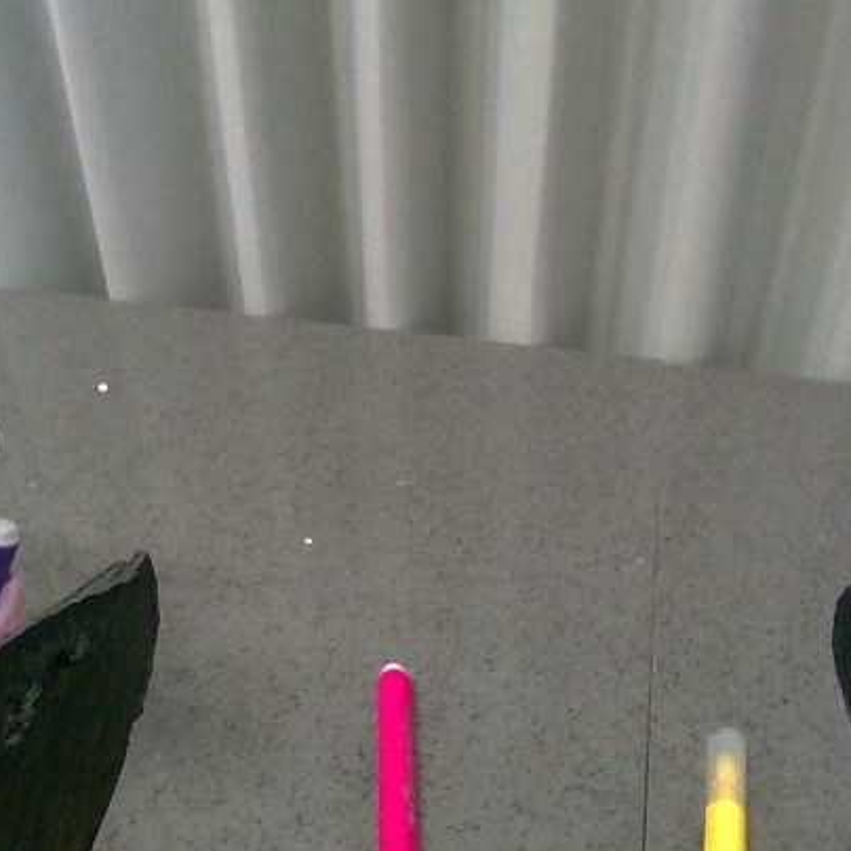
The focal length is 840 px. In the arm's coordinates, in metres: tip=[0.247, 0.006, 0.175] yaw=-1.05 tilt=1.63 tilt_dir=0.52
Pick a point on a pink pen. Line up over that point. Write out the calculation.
Pink pen: at (399, 843)
Spot straight below the gripper: below the image
Offset right in the image ≈ -0.027 m
Offset up in the image ≈ 0.128 m
Image right, in the arm's axes = (cos(yaw), sin(yaw)) = (cos(-1.05), sin(-1.05)) = (0.498, -0.867)
Image up, in the arm's axes = (-sin(yaw), cos(yaw)) = (0.867, 0.498)
Move = offset right × image right + offset up × image up = -0.027 × (0.498, -0.867) + 0.128 × (0.867, 0.498) = (0.098, 0.087) m
Target = tip + move = (0.247, 0.006) + (0.098, 0.087) = (0.345, 0.093) m
Distance to move = √(0.098² + 0.087²) = 0.131 m
Lined up before the move (within 0.02 m)? 0.131 ≥ 0.02, so no
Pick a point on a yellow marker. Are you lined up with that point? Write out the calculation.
Yellow marker: at (727, 755)
Spot straight below the gripper: below the image
Offset right in the image ≈ 0.110 m
Offset up in the image ≈ 0.168 m
Image right, in the arm's axes = (cos(yaw), sin(yaw)) = (cos(-1.05), sin(-1.05)) = (0.498, -0.867)
Image up, in the arm's axes = (-sin(yaw), cos(yaw)) = (0.867, 0.498)
Move = offset right × image right + offset up × image up = 0.110 × (0.498, -0.867) + 0.168 × (0.867, 0.498) = (0.200, -0.012) m
Target = tip + move = (0.247, 0.006) + (0.200, -0.012) = (0.447, -0.006) m
Distance to move = √(0.200² + (-0.012)²) = 0.200 m
Lined up (within 0.02 m)? 0.200 ≥ 0.02, so no
